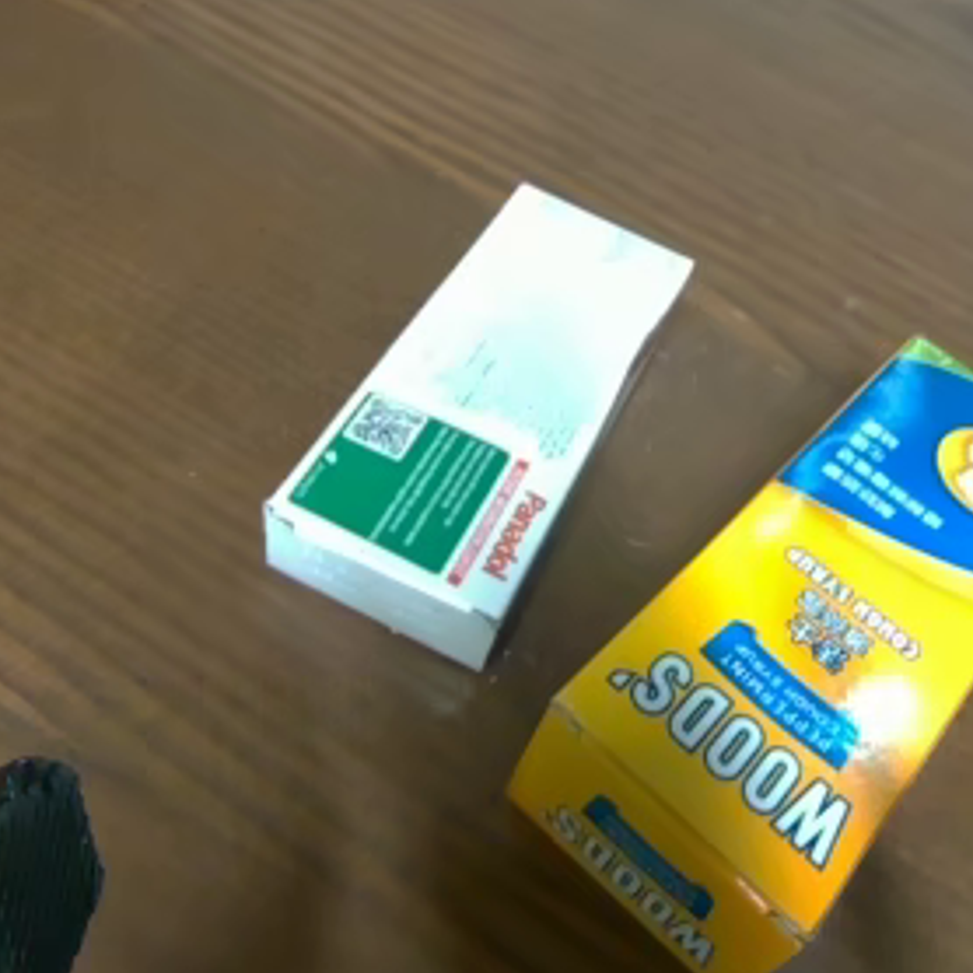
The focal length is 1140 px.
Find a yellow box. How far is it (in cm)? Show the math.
Location: (740, 736)
Edge pixels: (712, 548), (928, 747)
Apparent span = √((928 − 712)² + (747 − 548)²) = 294 px
Actual span ≈ 5.3 cm
Depth = focal length × actual span / apparent span = 1140 × 5.3 / 294 = 20.6 cm
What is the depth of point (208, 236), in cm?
29.5
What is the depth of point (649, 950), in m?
0.211
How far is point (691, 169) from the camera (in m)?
0.365
